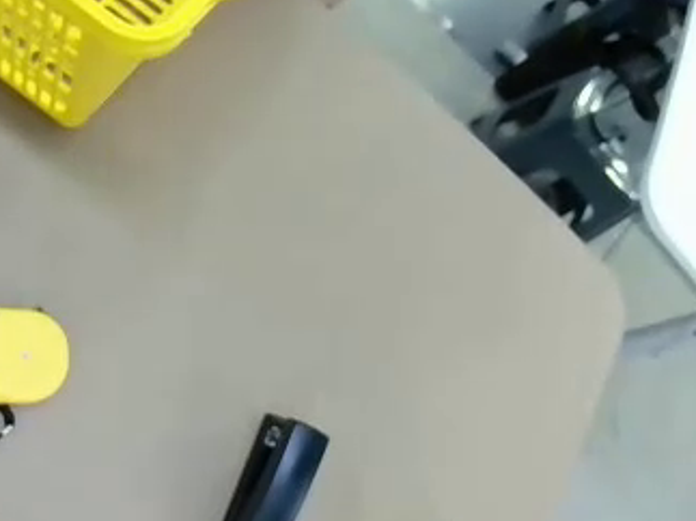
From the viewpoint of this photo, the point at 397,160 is 0.645 m away.
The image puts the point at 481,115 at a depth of 2.035 m.
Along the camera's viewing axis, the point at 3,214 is 0.480 m out.
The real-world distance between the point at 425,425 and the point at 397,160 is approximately 0.215 m.
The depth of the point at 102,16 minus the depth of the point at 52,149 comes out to -0.168 m.
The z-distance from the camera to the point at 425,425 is 0.591 m.
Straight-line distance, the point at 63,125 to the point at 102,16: 0.196 m.
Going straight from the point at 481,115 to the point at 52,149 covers 1.654 m.
